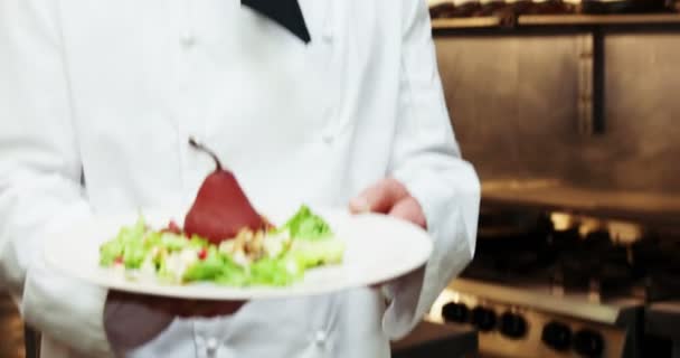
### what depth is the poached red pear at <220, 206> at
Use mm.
1310

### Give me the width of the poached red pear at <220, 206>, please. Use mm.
52

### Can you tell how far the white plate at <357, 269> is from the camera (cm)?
125.1

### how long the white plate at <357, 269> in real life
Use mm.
295

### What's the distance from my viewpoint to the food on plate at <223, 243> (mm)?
1288

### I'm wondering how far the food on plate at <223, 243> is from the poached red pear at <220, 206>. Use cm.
3.6

